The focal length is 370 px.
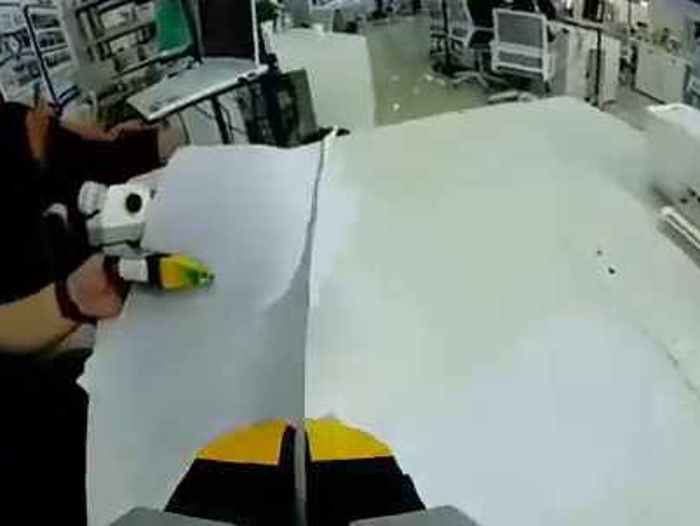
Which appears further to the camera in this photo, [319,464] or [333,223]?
[333,223]

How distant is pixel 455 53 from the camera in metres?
3.522

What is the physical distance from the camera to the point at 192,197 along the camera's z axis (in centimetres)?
34.5

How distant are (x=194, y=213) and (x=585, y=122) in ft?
2.826

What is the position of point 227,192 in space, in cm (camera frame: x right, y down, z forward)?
(-11.8, -6.9, 33.7)

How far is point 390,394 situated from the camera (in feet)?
0.958

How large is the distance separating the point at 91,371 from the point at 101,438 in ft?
0.283

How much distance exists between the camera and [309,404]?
0.290m

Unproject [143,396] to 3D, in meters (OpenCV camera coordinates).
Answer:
(-0.191, 0.129, 0.292)

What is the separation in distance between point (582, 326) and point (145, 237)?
46.4 centimetres

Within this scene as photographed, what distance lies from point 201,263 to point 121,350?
143 millimetres

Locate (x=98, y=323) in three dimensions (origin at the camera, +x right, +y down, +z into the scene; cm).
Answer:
(-29.7, 7.5, 36.0)

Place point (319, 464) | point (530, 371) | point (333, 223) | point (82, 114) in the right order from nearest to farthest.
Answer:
point (319, 464) < point (530, 371) < point (333, 223) < point (82, 114)

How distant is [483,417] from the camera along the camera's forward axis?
10.51 inches

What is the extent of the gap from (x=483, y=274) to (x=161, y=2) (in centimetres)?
154.4

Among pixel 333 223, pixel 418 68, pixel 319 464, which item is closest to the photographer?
pixel 319 464

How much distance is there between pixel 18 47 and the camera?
1.616 m

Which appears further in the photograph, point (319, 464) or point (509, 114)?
point (509, 114)

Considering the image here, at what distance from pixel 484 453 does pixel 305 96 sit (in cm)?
194.0

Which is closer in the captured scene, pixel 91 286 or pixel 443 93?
pixel 91 286

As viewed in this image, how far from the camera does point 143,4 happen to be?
10.942ft

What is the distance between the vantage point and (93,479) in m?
0.222

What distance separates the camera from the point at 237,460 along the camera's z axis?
0.078 meters
